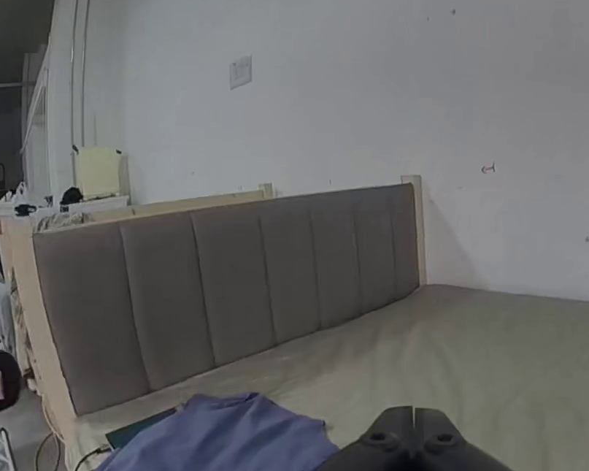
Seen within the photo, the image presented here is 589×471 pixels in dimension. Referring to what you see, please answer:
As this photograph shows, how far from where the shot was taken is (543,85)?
0.99m

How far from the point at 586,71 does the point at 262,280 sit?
102.9 centimetres

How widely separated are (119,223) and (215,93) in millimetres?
1819

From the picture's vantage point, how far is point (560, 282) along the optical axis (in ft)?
3.39

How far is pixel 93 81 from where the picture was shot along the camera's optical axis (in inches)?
155.10

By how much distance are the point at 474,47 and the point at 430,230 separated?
2.106 ft

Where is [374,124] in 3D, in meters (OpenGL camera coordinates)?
(0.287, 0.418, -1.505)

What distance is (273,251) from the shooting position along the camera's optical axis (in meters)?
0.99

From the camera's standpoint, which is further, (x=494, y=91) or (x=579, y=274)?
(x=494, y=91)

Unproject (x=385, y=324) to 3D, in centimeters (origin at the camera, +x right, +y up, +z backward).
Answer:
(22.7, -23.1, -103.6)

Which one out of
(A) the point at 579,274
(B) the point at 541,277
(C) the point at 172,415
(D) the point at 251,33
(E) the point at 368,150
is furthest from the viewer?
(D) the point at 251,33

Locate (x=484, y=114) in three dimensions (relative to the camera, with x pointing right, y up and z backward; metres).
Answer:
(0.574, 0.385, -1.158)

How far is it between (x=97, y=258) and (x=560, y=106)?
3.932ft

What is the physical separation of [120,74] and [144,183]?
4.379 feet

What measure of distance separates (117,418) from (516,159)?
1211mm

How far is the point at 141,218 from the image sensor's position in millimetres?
787

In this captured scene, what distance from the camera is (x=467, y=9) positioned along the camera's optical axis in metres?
1.14

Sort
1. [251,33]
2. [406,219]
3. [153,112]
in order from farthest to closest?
[153,112]
[251,33]
[406,219]

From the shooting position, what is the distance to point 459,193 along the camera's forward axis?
4.163ft

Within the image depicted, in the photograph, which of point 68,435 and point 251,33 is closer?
point 68,435

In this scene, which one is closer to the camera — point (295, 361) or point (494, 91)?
point (295, 361)

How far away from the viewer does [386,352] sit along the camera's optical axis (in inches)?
34.22

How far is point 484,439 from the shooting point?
1.651ft
